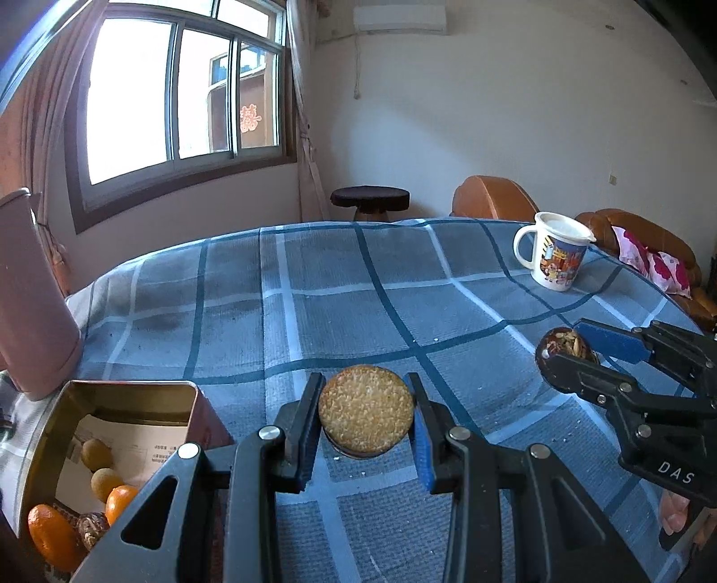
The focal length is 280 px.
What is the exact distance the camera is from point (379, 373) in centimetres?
10.1

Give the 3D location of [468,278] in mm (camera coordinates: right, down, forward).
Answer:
(144, -41, 349)

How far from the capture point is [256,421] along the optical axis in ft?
0.57

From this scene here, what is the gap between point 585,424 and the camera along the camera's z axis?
149mm

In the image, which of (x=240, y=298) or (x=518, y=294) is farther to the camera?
(x=518, y=294)

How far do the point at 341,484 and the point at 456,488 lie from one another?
0.321 feet

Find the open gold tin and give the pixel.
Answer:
[111,419]

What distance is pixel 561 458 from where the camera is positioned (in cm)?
13.3

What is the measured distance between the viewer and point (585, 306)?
29.4 cm

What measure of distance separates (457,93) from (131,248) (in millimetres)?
2531

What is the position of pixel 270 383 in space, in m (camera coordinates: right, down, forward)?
(-0.071, 0.058, 0.203)

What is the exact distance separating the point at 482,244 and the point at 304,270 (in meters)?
0.27

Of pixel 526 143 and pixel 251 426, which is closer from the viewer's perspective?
pixel 251 426

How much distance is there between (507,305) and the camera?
29.8 centimetres

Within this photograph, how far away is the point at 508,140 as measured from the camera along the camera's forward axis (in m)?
1.80

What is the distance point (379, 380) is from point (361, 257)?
0.845ft

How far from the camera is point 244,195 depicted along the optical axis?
5.075 ft

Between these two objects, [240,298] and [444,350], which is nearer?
[444,350]
